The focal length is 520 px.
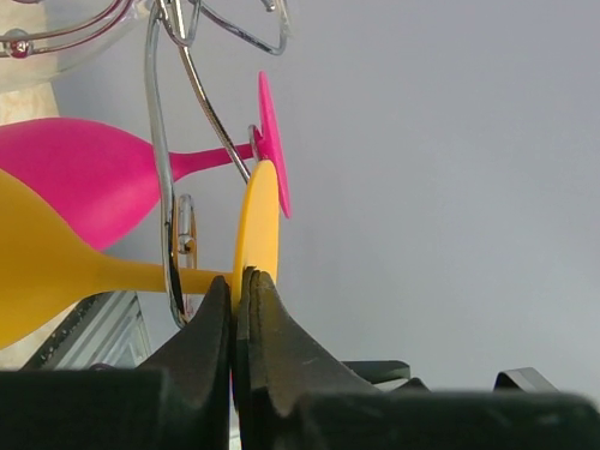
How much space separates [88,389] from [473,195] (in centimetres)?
69.6

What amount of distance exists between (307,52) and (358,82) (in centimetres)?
7.2

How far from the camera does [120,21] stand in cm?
22.3

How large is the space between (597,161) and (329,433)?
71.5 cm

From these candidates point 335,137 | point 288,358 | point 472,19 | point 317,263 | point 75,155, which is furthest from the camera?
point 317,263

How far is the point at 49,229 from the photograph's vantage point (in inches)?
5.91

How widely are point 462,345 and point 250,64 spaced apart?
0.502m

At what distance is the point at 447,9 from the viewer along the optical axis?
0.597 meters

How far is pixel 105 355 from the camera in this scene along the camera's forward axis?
2.389ft

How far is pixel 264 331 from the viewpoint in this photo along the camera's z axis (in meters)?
0.099

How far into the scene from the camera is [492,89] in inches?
24.74

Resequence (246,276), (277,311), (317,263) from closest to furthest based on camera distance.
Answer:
1. (277,311)
2. (246,276)
3. (317,263)

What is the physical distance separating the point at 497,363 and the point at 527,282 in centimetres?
14.2

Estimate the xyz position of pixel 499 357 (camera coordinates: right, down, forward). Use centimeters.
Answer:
(28.7, 19.2, 79.0)

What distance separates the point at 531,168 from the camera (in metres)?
0.665

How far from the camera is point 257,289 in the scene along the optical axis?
0.126m

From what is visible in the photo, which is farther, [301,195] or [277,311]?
[301,195]

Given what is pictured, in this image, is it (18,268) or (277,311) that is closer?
(277,311)

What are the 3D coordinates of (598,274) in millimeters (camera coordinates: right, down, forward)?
(384, 64, 715)

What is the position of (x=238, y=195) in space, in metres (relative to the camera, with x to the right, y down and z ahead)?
(-0.089, -0.042, 0.727)

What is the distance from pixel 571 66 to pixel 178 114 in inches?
18.67

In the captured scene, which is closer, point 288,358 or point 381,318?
point 288,358

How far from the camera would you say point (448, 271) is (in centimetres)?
73.9
